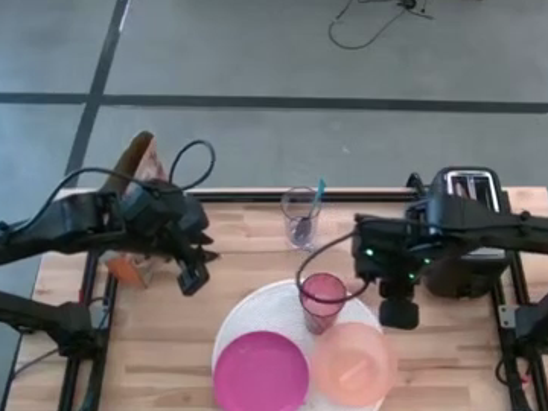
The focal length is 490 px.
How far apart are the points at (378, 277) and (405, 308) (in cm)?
6.9
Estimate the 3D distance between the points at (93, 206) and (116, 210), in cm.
3.0
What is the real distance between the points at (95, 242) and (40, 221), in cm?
7.8
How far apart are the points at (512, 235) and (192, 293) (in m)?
0.468
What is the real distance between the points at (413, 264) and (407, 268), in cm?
1.8
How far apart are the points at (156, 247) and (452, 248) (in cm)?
42.8
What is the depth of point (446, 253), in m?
0.635
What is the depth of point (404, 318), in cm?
74.2
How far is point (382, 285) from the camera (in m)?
0.789
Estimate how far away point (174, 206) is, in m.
0.670
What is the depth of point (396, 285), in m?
0.781
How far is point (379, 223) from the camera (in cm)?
65.3
